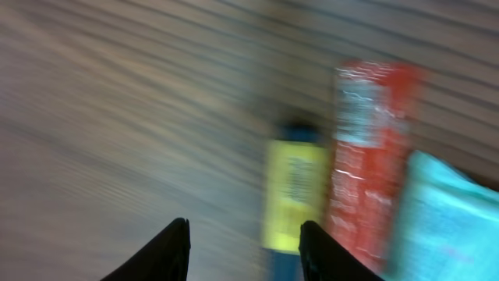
Prompt: Estimate how far the white barcode label near [361, 101] sits to the left or right of the gripper tips. In cm, please. Number only. Count right as positive.
Response: 6.1

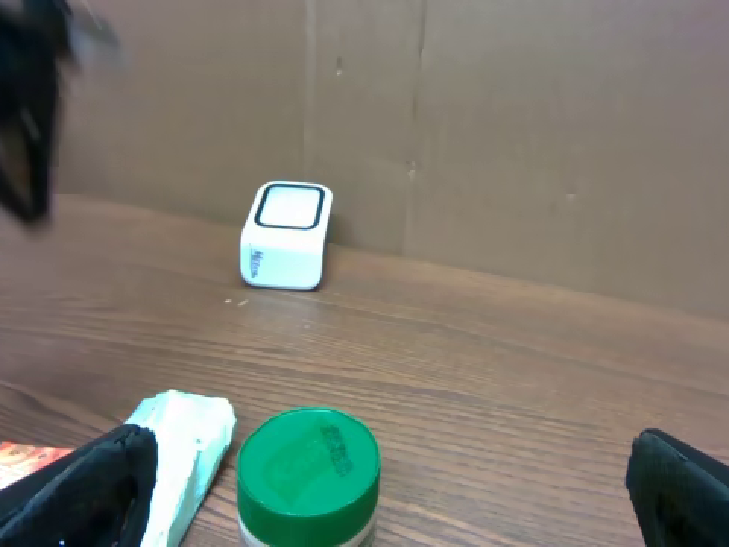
Prompt: Estimate how far the red packet near [15, 461] sits to the left or right of the gripper tips. In cm, please. Number only. Count right as positive.
Response: -22.0

